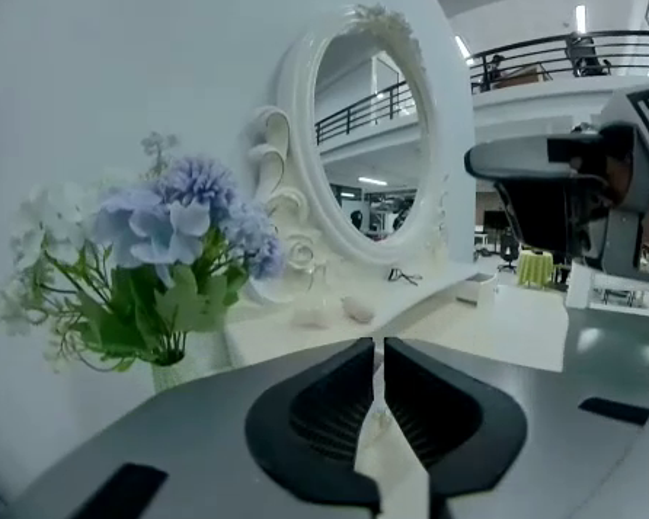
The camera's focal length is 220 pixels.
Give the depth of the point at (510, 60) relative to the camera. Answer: The point at (510, 60) sits about 177 centimetres away.
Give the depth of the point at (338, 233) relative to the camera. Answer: The point at (338, 233) sits about 41 centimetres away.
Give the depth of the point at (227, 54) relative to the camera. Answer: The point at (227, 54) sits about 27 centimetres away.
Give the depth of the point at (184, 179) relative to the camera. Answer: The point at (184, 179) sits about 14 centimetres away.
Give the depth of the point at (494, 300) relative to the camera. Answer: The point at (494, 300) sits about 53 centimetres away.
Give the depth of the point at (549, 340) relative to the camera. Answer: The point at (549, 340) sits about 30 centimetres away.
